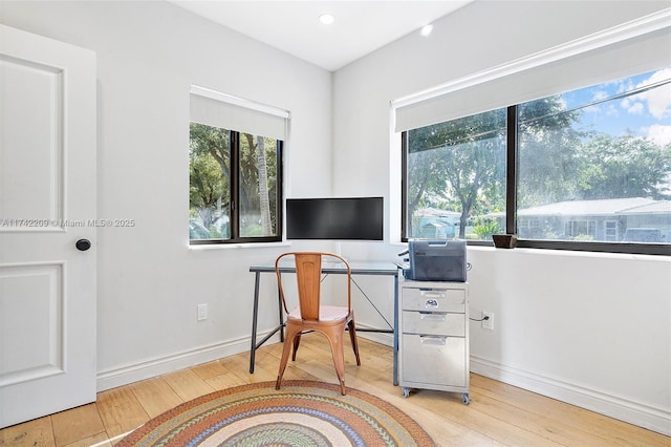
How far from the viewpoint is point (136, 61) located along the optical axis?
7.25 ft

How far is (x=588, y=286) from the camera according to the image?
190 centimetres

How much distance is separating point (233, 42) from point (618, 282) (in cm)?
297

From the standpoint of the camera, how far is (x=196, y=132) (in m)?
2.62

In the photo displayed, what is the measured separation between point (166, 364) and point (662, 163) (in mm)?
3154

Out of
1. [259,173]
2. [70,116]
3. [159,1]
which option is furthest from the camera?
[259,173]

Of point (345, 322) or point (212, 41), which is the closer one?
point (345, 322)

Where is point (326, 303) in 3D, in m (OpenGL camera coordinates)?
(-0.09, -0.78, -3.39)

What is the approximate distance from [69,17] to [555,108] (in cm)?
294

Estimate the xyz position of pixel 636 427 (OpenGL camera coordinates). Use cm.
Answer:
(149, -101, -172)

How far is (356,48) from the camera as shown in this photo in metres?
2.99

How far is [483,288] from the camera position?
2.33m

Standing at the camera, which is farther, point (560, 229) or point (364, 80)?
point (364, 80)

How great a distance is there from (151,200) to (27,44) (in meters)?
0.98

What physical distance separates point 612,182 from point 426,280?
119 centimetres

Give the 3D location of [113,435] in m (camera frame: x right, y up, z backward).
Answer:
(-1.06, -1.01, -1.66)

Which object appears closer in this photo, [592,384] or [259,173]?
[592,384]

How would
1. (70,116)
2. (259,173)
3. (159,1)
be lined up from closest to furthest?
(70,116) → (159,1) → (259,173)

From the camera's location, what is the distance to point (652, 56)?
172cm

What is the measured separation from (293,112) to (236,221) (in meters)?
1.10

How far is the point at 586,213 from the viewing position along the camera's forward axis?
205 cm

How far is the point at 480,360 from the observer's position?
234cm

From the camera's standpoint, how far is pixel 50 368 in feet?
6.00
